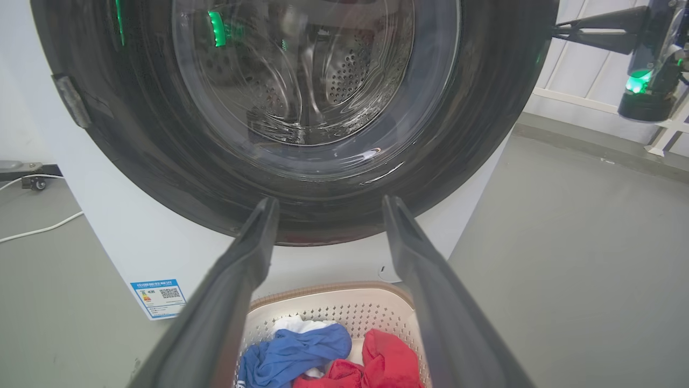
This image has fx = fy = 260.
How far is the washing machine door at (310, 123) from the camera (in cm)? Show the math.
Physical size ≈ 47.7 cm
Opposite edges: (76, 123), (515, 123)
Size in pixels = 515 − 76 = 439 px
Distance from the camera = focal length × physical size / size in pixels = 260 × 47.7 / 439 = 28.3 cm
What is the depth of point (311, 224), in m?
0.366
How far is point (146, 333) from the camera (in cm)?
47.8
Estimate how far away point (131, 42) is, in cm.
22.7
